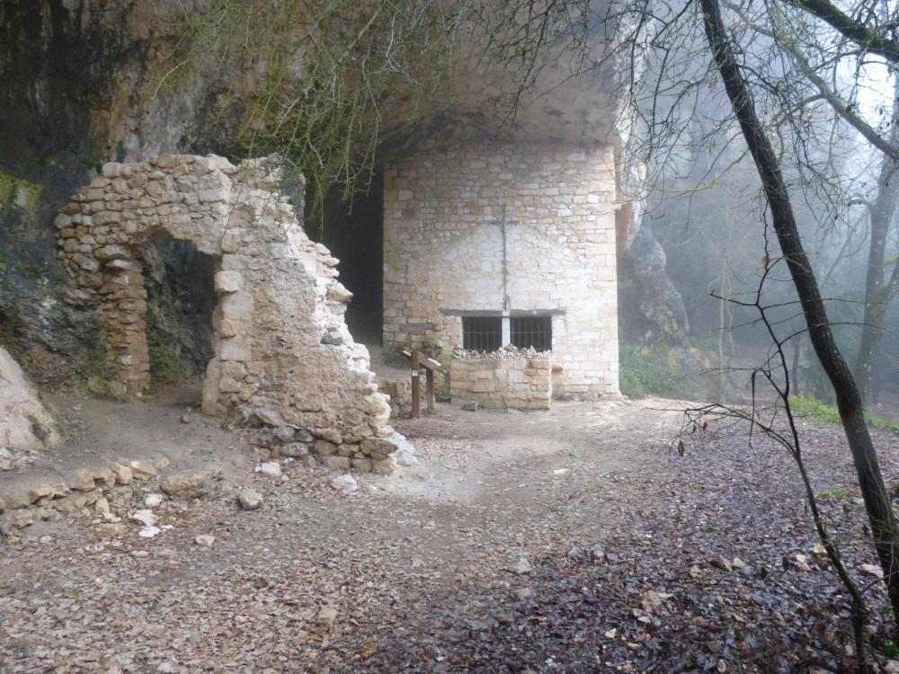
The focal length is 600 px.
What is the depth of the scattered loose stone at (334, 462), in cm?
541.0
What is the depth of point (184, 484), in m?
4.508
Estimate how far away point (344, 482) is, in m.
5.121
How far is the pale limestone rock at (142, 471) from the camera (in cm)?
444.9
